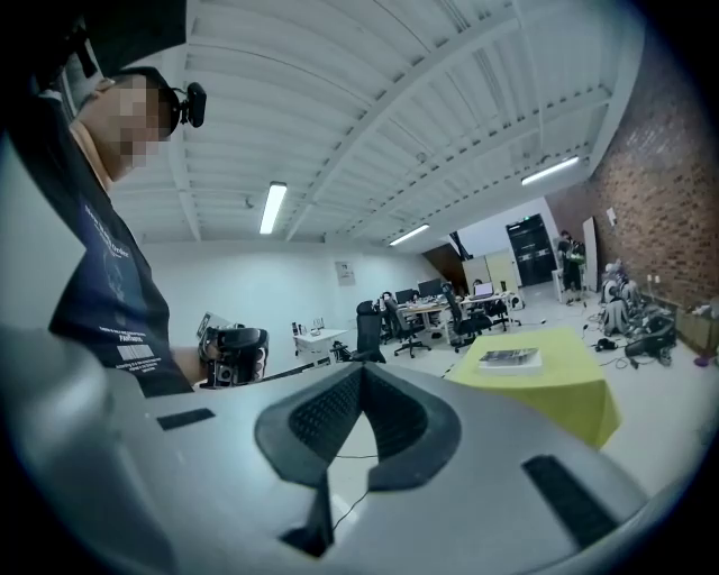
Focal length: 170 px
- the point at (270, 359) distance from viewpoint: 2.77 m
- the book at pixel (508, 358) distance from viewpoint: 0.55 m
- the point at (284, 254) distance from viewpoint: 3.33 m
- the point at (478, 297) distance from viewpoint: 2.60 m
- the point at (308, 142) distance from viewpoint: 1.52 m
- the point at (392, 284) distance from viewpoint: 4.84 m
